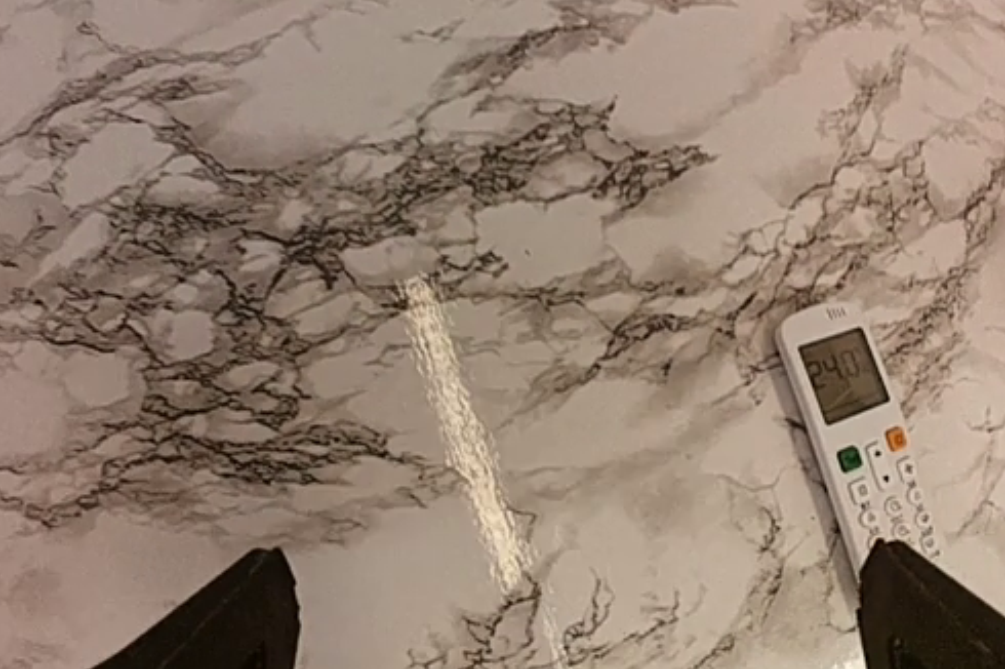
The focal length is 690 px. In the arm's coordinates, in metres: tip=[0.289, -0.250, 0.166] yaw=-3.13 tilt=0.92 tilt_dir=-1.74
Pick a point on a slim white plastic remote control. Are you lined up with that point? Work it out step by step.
Slim white plastic remote control: pixel (829, 349)
Going straight down, the gripper lands at: (479, 581)
Gap right in the picture: about 0.146 m
Gap up in the picture: about 0.092 m
Picture right, in the arm's axes = (cos(yaw), sin(yaw)) = (cos(-3.13), sin(-3.13)) = (-1.000, -0.012)
Picture up, in the arm's axes = (-sin(yaw), cos(yaw)) = (0.012, -1.000)
Move = gap right * picture right + gap up * picture up = 0.146 * (-1.000, -0.012) + 0.092 * (0.012, -1.000) = (-0.145, -0.094) m
New position = tip + move = (0.289, -0.250) + (-0.145, -0.094) = (0.144, -0.344) m
Length of the move = sqrt((-0.145)^2 + (-0.094)^2) = 0.173 m
Lined up (within 0.02 m)? 0.173 >= 0.02, so no
